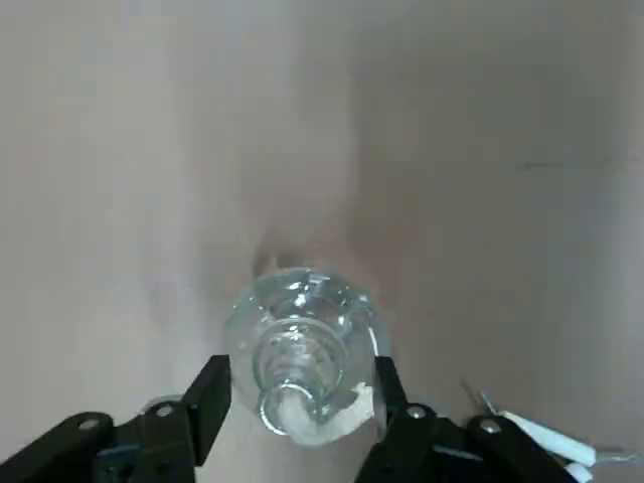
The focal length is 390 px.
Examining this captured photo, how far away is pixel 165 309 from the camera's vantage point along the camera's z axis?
22.8 cm

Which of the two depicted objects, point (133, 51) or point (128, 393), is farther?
point (128, 393)

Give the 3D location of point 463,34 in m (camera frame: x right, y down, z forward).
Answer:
(0.071, -0.108, 0.197)

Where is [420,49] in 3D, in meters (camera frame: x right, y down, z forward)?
(0.049, -0.101, 0.199)

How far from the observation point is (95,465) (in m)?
0.095

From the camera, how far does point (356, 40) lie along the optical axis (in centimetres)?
20.0

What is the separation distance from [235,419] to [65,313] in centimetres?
12.0

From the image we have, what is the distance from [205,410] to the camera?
0.124 meters

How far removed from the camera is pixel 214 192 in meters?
0.216

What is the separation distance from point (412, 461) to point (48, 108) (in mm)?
248

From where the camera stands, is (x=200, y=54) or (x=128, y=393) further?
(x=128, y=393)

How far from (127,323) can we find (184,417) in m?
0.148

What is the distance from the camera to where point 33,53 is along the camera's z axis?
0.686 ft

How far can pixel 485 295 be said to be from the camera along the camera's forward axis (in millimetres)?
218

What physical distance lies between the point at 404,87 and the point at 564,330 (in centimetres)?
16.2

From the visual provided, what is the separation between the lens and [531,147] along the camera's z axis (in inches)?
8.03
